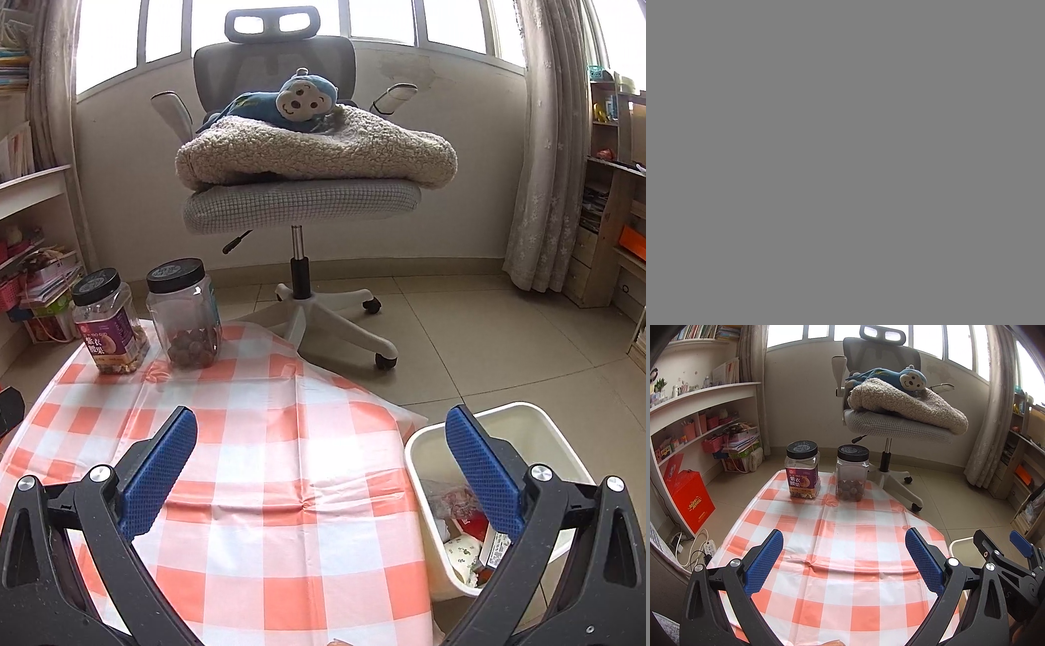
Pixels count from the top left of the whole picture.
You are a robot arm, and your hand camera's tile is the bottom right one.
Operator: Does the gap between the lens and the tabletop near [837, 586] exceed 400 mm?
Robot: No
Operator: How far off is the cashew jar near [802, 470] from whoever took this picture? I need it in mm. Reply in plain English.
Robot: Depth: 422 mm.
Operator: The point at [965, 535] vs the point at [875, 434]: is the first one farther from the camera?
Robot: Yes
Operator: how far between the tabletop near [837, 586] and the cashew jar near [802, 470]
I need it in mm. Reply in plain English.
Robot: About 316 mm apart.
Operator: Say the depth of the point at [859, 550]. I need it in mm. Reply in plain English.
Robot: About 345 mm.
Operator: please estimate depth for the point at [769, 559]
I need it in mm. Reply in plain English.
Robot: Its depth is about 84 mm.
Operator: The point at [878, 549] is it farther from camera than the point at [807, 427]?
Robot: No
